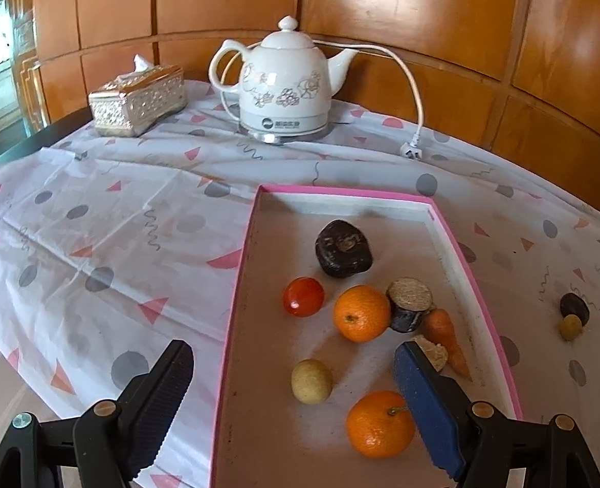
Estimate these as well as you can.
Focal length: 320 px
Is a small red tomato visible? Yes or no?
yes
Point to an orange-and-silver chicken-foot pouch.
This image doesn't seem to have an orange-and-silver chicken-foot pouch in it.
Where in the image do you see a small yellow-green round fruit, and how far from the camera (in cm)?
(311, 380), 17.2 centimetres
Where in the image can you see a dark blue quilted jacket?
I don't see a dark blue quilted jacket.
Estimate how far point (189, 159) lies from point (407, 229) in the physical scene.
31.0 centimetres
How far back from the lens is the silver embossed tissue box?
45.7 centimetres
